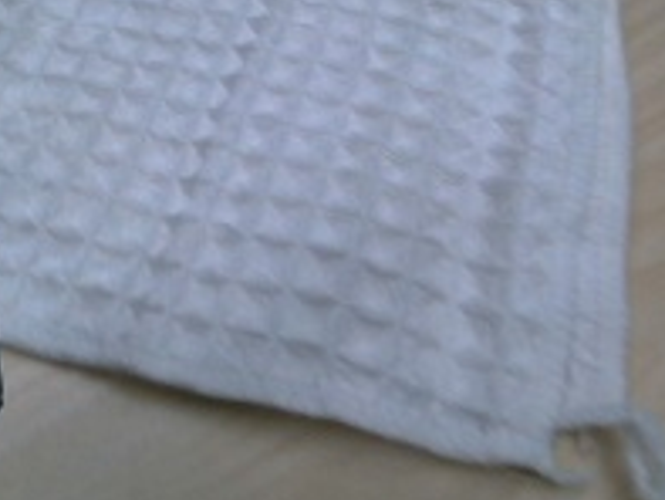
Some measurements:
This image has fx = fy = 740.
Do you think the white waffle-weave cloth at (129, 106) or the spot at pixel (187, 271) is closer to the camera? The spot at pixel (187, 271)
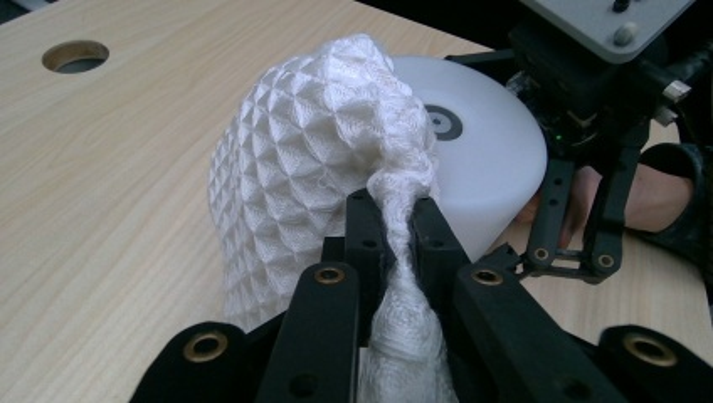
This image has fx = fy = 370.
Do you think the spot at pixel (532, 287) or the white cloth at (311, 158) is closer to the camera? The white cloth at (311, 158)
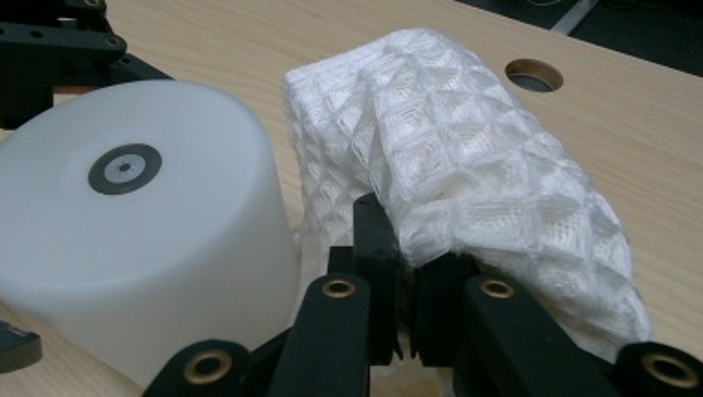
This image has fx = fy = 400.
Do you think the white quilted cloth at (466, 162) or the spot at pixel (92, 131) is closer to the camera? The white quilted cloth at (466, 162)
